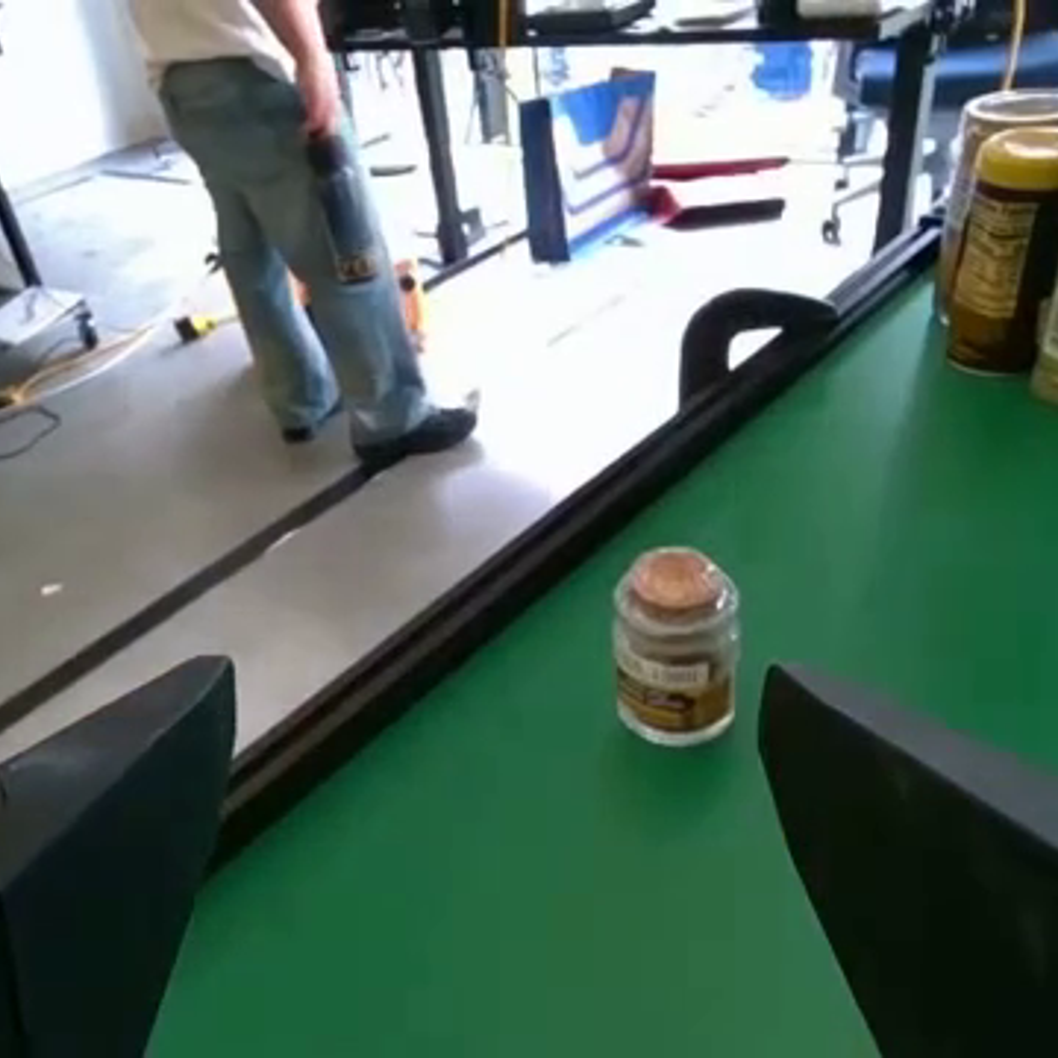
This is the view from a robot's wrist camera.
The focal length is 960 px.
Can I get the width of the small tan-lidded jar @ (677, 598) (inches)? 1.5 inches
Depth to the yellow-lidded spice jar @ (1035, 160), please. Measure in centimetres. 42.1 centimetres
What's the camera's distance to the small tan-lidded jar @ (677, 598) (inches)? 11.7 inches
